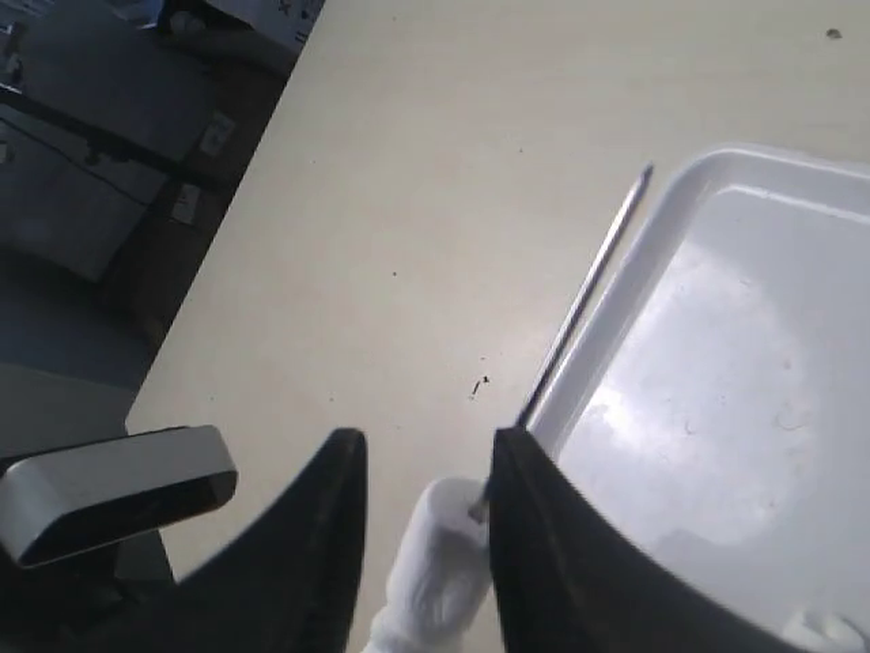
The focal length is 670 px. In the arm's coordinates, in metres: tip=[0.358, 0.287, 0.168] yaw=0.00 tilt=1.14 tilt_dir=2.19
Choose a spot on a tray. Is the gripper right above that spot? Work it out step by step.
Tray: at (702, 414)
Where the gripper would land: (845, 557)
Offset right in the image: about -0.040 m
Offset up in the image: about 0.058 m
Image right, in the arm's axes = (cos(yaw), sin(yaw)) = (cos(0.00), sin(0.00)) = (1.000, 0.000)
Image up, in the arm's axes = (-sin(yaw), cos(yaw)) = (0.000, 1.000)
Move = offset right * image right + offset up * image up = -0.040 * (1.000, 0.000) + 0.058 * (0.000, 1.000) = (-0.040, 0.058) m
Goal = tip + move = (0.358, 0.287) + (-0.040, 0.058) = (0.318, 0.345) m
Distance to move = sqrt((-0.040)^2 + 0.058^2) = 0.070 m
Lined up (within 0.02 m)? 0.070 >= 0.02, so no
